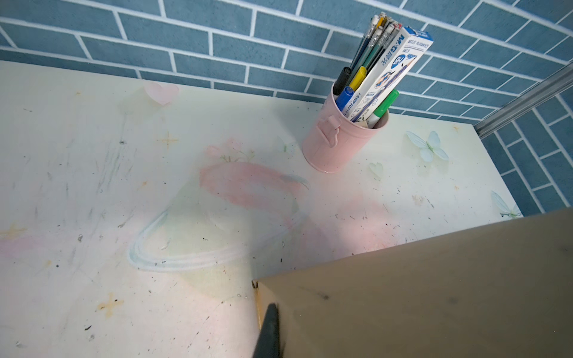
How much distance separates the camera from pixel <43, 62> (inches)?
Around 12.9 inches
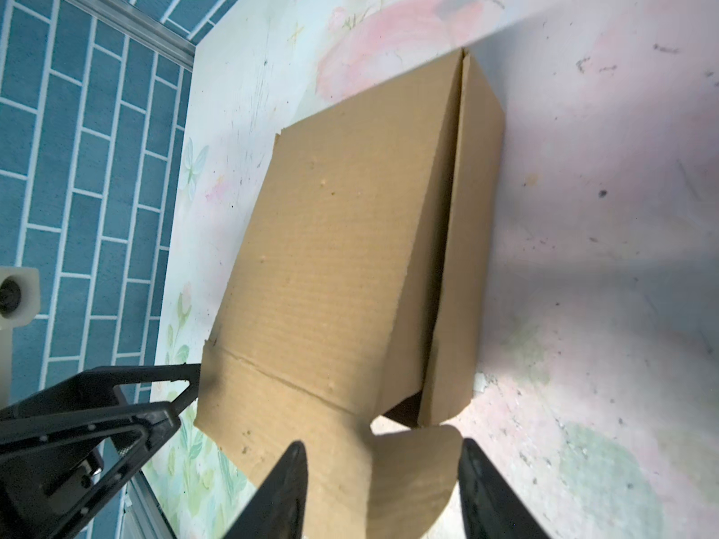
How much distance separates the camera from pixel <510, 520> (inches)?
Around 2.4 inches
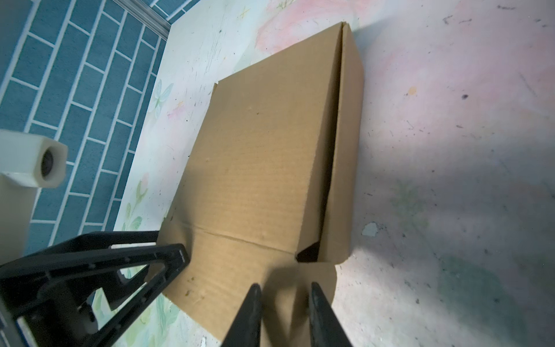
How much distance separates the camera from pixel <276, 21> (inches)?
Around 10.8 inches
